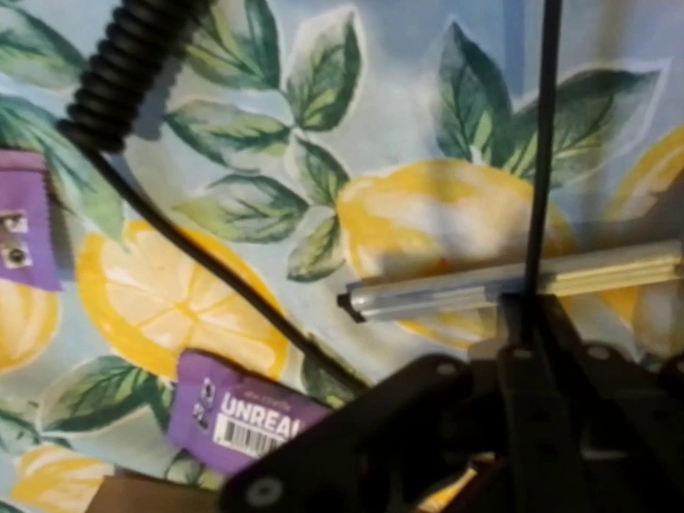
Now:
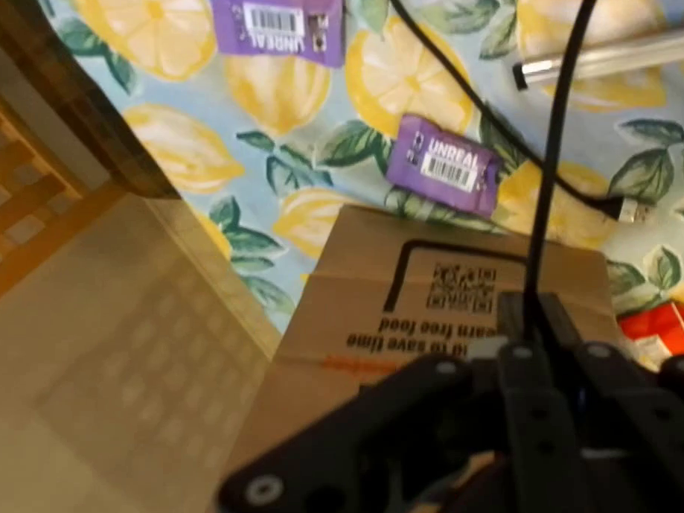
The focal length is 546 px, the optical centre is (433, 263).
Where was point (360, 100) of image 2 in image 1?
[112, 329]
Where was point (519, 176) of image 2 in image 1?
hidden
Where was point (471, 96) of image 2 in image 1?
[285, 329]
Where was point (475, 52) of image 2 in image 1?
[280, 270]
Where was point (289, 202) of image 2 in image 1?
[30, 461]
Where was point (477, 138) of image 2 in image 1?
[300, 389]
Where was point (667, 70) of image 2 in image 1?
[579, 300]
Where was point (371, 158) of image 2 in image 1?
[144, 407]
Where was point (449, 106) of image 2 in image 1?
[250, 344]
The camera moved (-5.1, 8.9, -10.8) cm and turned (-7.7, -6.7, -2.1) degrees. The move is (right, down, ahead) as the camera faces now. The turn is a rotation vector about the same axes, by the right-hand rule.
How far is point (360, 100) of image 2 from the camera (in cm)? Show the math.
Match in image 1: (112, 329)
Lens distortion: small
Corrected for the turn = (112, 329) rotated by (7.7, 6.7, 2.1) degrees = (194, 244)
Shift in x = 194 − 360 = -166 px
Pixels from centre = 194 − 433 = -239 px
Depth = (focal length × move right − pixels from centre × move ahead) / shift = (546 × (-5.1) − (-239) × (-10.8)) / (-166) = (-2784.6 − 2581.2) / (-166) = -5365.8 / (-166) = 32.3 cm
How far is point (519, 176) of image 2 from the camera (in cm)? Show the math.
Match in image 1: hidden, so can't triangulate
Estimated depth ≈ 32.7 cm
